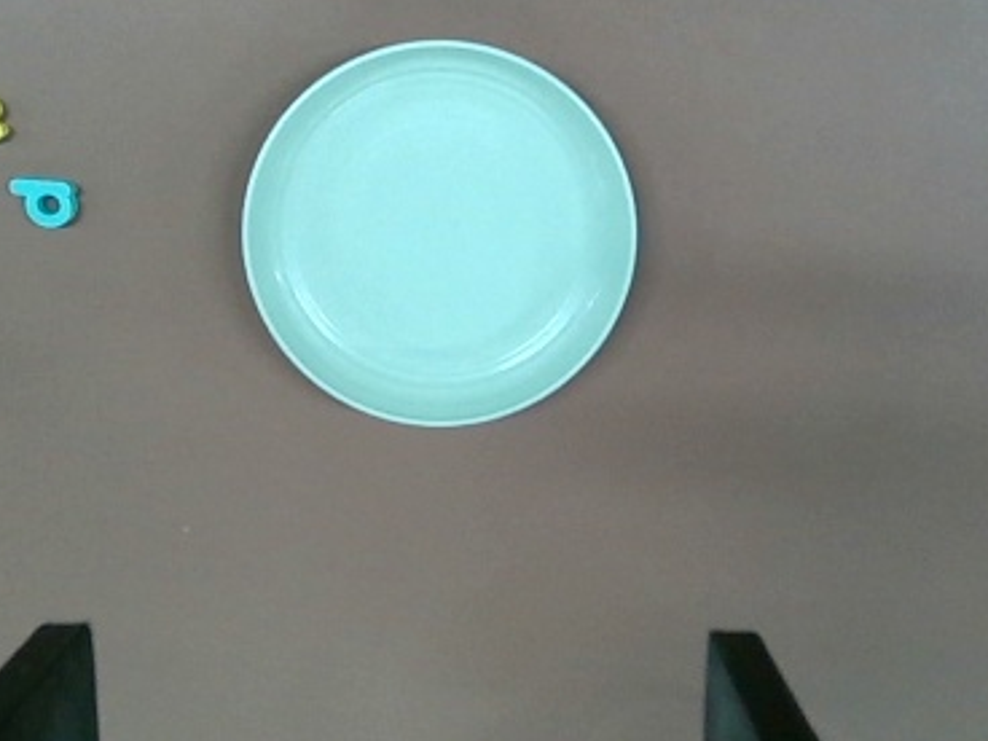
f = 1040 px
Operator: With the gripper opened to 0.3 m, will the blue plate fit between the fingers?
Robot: Yes.
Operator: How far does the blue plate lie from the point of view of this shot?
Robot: 0.543 m.
